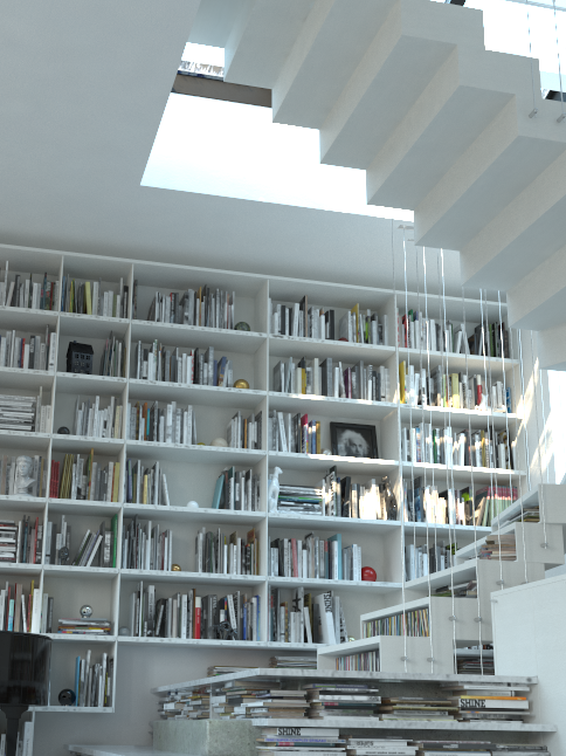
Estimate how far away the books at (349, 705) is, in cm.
389.3
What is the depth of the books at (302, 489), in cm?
628.5
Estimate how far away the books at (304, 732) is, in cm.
370.7
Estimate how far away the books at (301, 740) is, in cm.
370.0
